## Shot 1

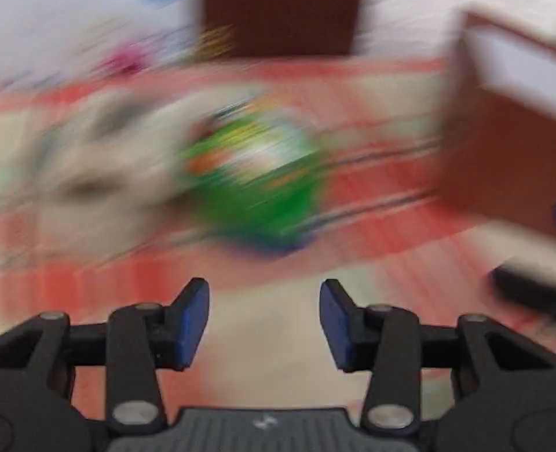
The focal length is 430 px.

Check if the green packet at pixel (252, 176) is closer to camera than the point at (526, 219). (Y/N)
Y
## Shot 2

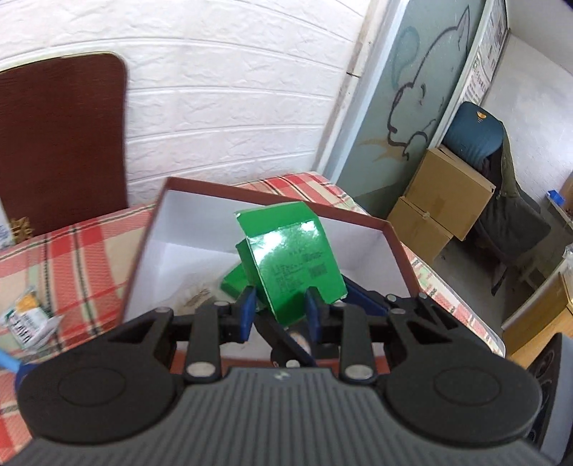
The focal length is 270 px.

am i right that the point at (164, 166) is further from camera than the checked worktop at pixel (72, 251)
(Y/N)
Y
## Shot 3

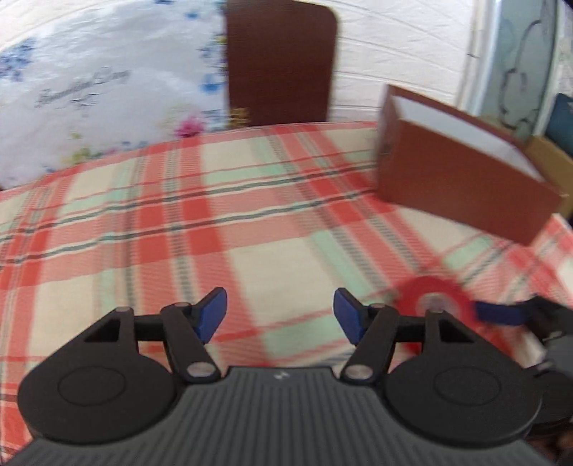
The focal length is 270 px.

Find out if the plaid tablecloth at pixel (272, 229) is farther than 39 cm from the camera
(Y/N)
N
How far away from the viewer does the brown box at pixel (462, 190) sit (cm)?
Roughly 25 cm from the viewpoint.
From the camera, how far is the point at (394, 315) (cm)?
Roughly 9 cm from the viewpoint.
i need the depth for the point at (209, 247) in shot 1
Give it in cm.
About 25 cm from the camera.
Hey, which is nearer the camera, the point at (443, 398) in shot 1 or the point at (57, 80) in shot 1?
It looks like the point at (443, 398) in shot 1 is nearer.
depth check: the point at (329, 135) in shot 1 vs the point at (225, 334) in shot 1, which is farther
The point at (329, 135) in shot 1, by depth.
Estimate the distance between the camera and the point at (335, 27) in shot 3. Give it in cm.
About 37 cm from the camera.
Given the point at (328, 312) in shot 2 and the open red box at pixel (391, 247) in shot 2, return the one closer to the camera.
Closer: the point at (328, 312) in shot 2
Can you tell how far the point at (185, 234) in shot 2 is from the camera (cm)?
It's about 32 cm away.
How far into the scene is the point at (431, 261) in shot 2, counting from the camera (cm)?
I'd say 112 cm.
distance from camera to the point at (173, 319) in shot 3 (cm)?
Roughly 9 cm from the viewpoint.
